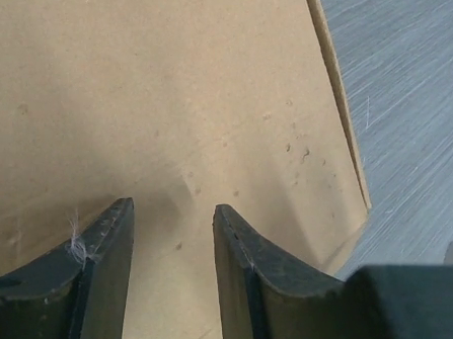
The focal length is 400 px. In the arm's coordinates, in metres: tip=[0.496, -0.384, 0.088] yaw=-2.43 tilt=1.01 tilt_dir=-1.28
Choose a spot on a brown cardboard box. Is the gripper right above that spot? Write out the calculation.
Brown cardboard box: pixel (148, 62)
Spot straight below the gripper: (136, 199)
Gap right in the image ≈ 0.006 m
Gap up in the image ≈ 0.061 m
Image right, in the arm's axes = (cos(yaw), sin(yaw)) = (cos(-2.43), sin(-2.43)) = (-0.757, -0.653)
Image up, in the arm's axes = (-sin(yaw), cos(yaw)) = (0.653, -0.757)
Move = gap right · image right + gap up · image up = 0.006 · (-0.757, -0.653) + 0.061 · (0.653, -0.757) = (0.035, -0.050) m
Target = tip + move = (0.496, -0.384) + (0.035, -0.050) = (0.531, -0.434) m
Length of the move = √(0.035² + (-0.050)²) = 0.061 m
Lined up (within 0.02 m)? 0.061 ≥ 0.02, so no
